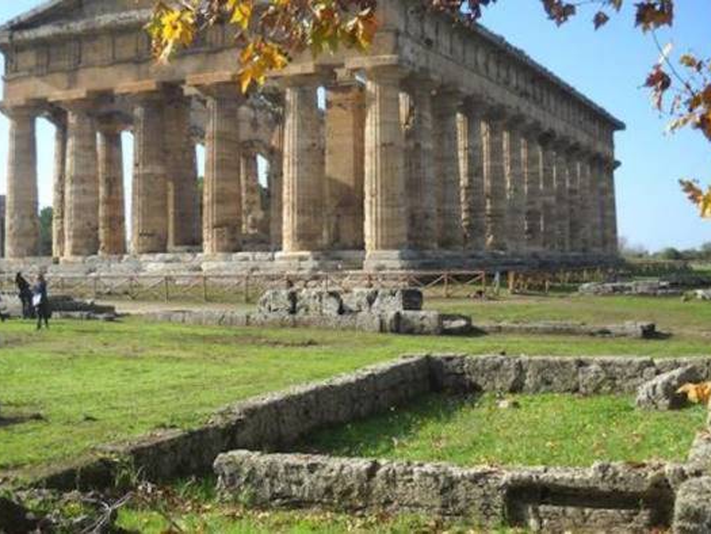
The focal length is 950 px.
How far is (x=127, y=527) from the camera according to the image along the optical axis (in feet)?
18.7

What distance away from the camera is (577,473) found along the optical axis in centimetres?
648

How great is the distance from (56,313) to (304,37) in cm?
2315

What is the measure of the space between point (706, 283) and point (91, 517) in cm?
3514

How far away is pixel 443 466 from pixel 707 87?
3.15 metres

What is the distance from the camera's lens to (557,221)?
5897 cm

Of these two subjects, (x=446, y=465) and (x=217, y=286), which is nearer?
(x=446, y=465)

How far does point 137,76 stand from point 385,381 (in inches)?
1270

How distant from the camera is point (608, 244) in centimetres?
7019

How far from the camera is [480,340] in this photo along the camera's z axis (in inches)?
749

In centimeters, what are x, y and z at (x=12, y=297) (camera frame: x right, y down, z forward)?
(-1047, 93, 2841)

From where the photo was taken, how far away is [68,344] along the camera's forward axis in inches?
691

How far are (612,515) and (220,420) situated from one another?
3624 millimetres

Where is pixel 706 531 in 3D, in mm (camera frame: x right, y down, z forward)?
(1873, 1416, 5154)

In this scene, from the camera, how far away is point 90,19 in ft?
136

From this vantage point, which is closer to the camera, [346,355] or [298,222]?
[346,355]

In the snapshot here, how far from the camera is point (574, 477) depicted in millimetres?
6432

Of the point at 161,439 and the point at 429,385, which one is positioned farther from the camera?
the point at 429,385

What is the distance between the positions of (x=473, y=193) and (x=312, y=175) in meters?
11.3

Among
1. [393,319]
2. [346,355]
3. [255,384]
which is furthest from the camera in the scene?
[393,319]

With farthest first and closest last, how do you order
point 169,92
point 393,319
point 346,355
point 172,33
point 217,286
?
point 169,92, point 217,286, point 393,319, point 346,355, point 172,33

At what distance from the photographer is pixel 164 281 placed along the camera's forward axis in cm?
3624

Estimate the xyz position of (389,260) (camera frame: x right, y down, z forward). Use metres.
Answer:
(1.21, -0.22, 34.04)
